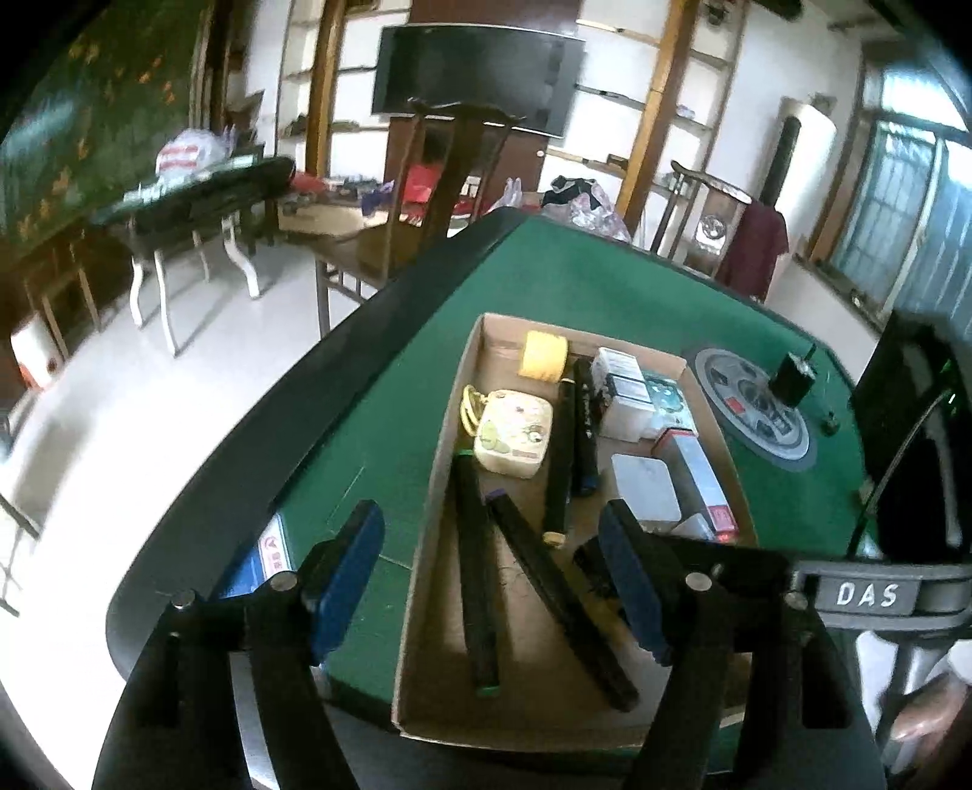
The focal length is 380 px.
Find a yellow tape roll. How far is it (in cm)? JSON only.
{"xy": [545, 355], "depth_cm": 28.0}
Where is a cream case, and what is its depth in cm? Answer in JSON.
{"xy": [514, 432], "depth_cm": 23.2}
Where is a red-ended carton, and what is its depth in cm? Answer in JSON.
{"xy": [699, 479], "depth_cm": 22.0}
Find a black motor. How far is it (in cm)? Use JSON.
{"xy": [792, 380], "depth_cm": 36.0}
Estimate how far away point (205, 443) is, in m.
0.963
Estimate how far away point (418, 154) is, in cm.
193.5
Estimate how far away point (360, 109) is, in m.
1.756
